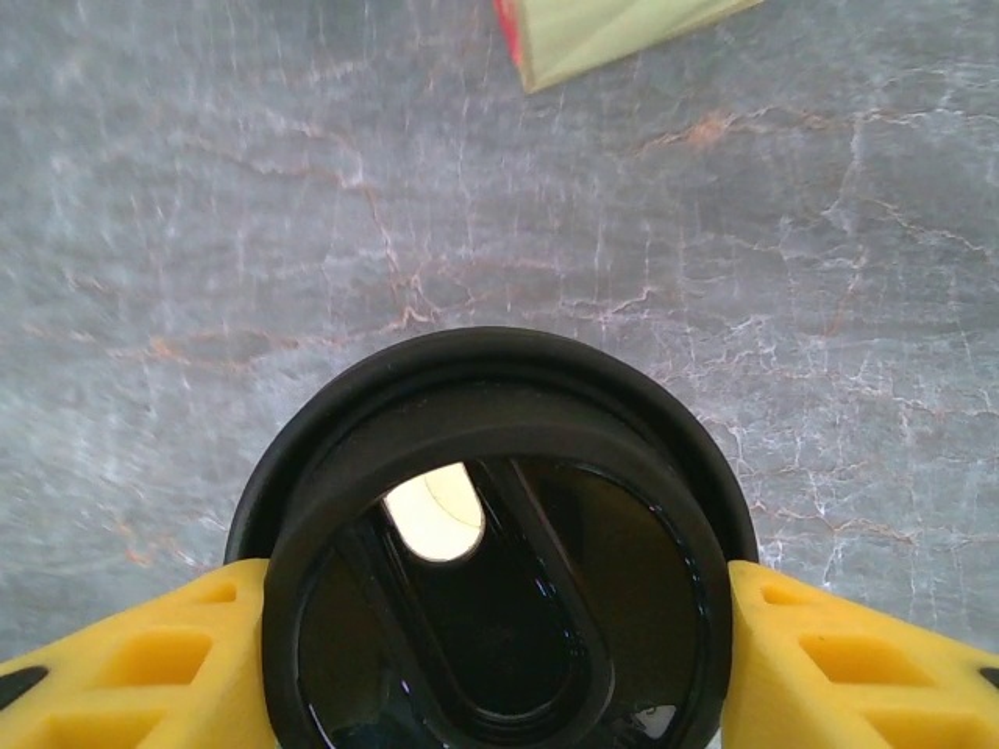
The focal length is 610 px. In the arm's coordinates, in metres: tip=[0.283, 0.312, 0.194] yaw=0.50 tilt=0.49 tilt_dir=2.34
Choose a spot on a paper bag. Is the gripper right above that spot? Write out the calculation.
Paper bag: pixel (609, 31)
Spot straight below the gripper: (508, 598)
Offset right in the picture ≈ 0.021 m
Offset up in the picture ≈ 0.170 m
Picture right, in the arm's axes = (cos(yaw), sin(yaw)) = (cos(0.50), sin(0.50)) = (0.878, 0.479)
Picture up, in the arm's axes = (-sin(yaw), cos(yaw)) = (-0.479, 0.878)
Move = offset right × picture right + offset up × picture up = 0.021 × (0.878, 0.479) + 0.170 × (-0.479, 0.878) = (-0.063, 0.159) m
Target = tip + move = (0.283, 0.312) + (-0.063, 0.159) = (0.220, 0.471) m
Distance to move = √((-0.063)² + 0.159²) = 0.171 m
Lined up (within 0.02 m)? 0.171 ≥ 0.02, so no
